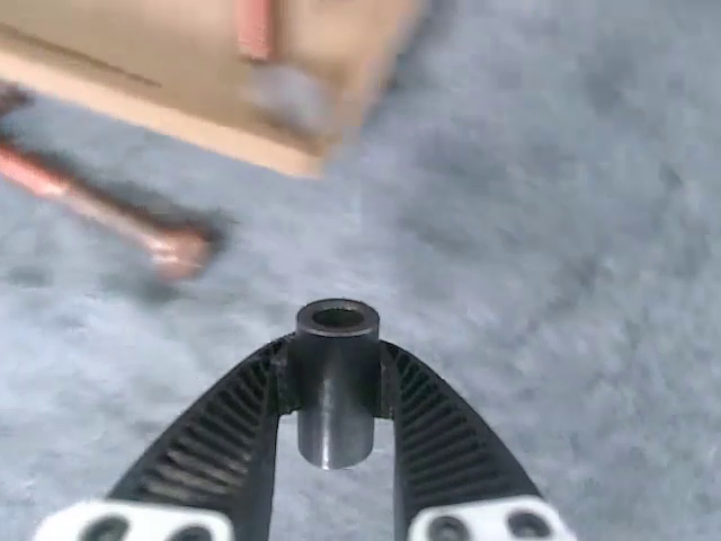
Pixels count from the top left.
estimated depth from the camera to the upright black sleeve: 11.4cm
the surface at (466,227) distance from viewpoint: 16.3cm
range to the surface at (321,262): 16.7cm
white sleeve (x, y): White sleeve not visible
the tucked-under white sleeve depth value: Not visible
